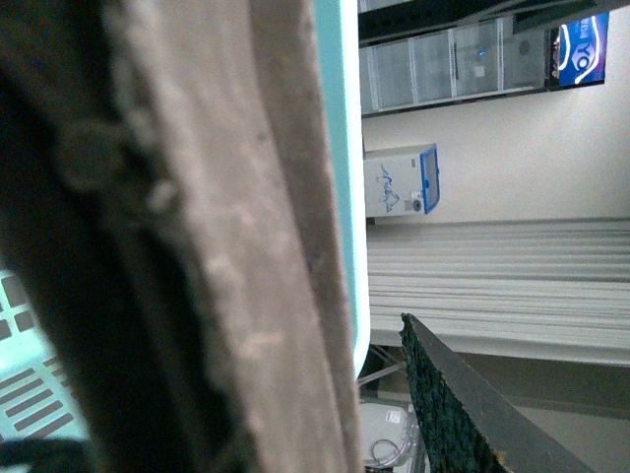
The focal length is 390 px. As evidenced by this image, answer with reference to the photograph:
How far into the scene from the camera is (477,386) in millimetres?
75

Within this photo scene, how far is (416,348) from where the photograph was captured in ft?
0.300

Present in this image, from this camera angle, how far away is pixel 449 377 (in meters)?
0.077

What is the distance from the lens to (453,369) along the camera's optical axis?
7.9cm

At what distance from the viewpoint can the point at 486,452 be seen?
0.206 feet

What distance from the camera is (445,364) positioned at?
0.081 m

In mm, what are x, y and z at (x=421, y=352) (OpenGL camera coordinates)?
(24, -25, -88)

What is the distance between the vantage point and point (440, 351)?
0.085 meters

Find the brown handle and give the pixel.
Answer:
(247,245)

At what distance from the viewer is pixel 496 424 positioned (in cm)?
6.6

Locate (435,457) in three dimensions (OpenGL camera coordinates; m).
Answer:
(0.026, -0.046, -0.083)
